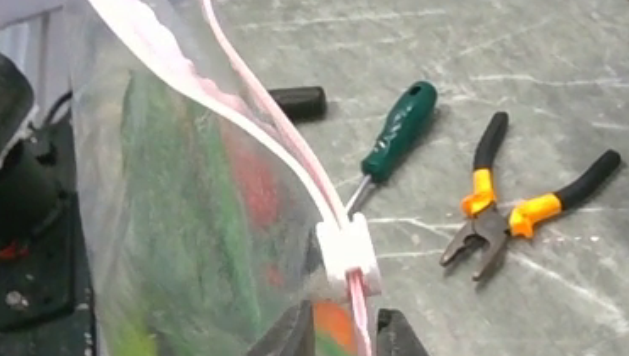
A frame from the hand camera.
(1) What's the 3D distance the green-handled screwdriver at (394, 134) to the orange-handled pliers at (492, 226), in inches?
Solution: I get 4.2 inches.
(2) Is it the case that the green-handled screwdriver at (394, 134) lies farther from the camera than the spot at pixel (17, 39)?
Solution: no
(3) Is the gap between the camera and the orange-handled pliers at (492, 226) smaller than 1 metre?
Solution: yes
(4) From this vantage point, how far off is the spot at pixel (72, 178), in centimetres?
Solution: Around 59.1 centimetres.
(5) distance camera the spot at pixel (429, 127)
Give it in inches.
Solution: Its depth is about 21.6 inches.
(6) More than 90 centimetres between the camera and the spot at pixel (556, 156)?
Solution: no
